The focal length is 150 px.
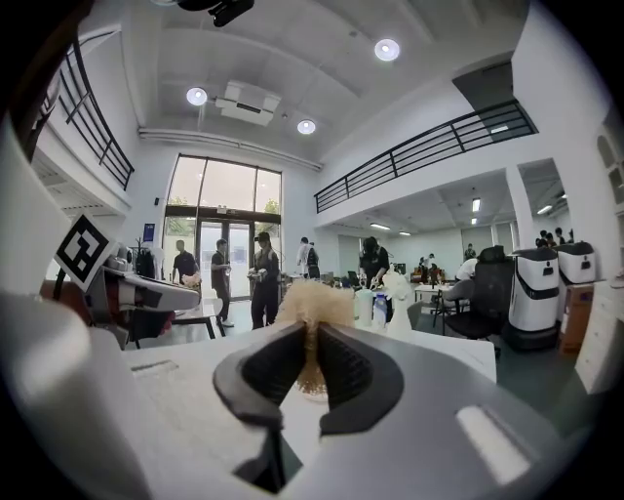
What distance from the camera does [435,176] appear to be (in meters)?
2.219

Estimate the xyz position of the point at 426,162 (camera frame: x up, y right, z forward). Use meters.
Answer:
(1.880, 2.464, 2.435)

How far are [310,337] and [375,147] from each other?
4671 mm

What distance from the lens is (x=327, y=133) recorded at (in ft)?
14.015

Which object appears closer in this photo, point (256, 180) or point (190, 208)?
point (190, 208)

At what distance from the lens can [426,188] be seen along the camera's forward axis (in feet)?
7.873

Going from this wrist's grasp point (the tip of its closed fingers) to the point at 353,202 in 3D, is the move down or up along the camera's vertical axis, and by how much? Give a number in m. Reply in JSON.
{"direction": "up", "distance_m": 1.392}

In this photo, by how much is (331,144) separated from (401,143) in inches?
100.79

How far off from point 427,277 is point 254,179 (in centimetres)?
709.9

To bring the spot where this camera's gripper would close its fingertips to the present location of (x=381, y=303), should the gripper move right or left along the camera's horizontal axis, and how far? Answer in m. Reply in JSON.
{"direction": "right", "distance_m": 0.347}

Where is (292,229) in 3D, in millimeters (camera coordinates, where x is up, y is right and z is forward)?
(664, -678, 4965)

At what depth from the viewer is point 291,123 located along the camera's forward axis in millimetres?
3882

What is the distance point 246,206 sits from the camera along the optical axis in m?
4.393

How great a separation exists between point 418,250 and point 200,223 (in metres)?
7.778

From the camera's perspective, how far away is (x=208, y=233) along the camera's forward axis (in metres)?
3.769

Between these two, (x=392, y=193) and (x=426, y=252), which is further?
(x=426, y=252)

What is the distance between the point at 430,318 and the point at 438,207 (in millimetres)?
3047

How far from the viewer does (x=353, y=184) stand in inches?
162.88

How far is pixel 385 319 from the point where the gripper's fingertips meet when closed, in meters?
0.726

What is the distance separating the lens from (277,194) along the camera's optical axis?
5022 mm

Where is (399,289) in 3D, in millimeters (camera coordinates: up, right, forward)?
(-150, 322, 492)

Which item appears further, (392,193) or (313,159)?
(313,159)

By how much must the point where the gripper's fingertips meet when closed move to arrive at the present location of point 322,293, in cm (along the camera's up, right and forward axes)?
(1.7, 1.5, 1.0)

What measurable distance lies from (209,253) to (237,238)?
3.129ft

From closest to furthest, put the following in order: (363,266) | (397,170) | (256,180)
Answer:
(363,266) → (397,170) → (256,180)

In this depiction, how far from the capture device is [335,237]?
234.60 inches

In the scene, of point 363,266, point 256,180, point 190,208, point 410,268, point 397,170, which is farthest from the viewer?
point 410,268
